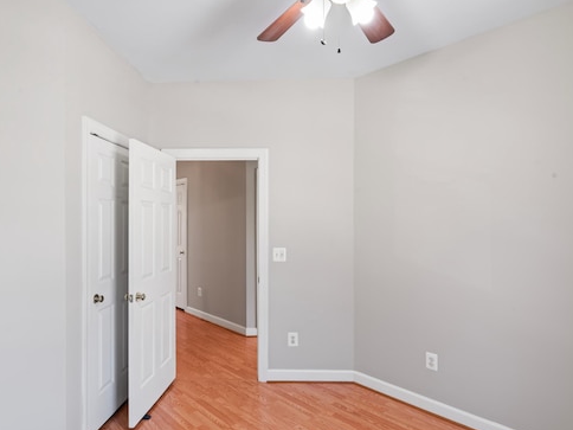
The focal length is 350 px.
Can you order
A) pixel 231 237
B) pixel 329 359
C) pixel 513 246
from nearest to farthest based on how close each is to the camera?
pixel 513 246 → pixel 329 359 → pixel 231 237

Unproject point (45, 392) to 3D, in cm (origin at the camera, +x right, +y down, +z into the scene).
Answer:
(-127, 93, 180)

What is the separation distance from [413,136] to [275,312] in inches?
69.5

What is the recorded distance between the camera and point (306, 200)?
2.98 metres

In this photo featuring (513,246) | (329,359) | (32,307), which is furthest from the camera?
(329,359)

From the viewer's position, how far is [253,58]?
103 inches

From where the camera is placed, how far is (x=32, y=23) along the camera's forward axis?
5.89 feet

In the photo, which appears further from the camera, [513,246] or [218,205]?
[218,205]

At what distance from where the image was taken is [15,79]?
68.2 inches

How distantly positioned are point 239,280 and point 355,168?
210 cm

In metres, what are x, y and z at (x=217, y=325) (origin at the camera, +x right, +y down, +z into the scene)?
(-0.90, 1.42, 4.53)

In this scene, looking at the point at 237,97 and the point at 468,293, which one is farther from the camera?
the point at 237,97

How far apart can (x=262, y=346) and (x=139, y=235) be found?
54.4 inches

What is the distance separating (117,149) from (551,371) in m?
3.03

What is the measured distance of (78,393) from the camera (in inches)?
78.6

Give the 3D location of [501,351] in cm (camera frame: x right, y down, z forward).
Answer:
(134, 85, 224)

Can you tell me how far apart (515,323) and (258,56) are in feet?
7.99

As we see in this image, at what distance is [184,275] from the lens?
514 centimetres

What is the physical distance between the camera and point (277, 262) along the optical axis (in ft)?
9.78

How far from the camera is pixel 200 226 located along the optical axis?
490 centimetres

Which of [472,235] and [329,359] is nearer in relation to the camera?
[472,235]

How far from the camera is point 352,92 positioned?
2.98 meters

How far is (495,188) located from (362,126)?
1.10 meters
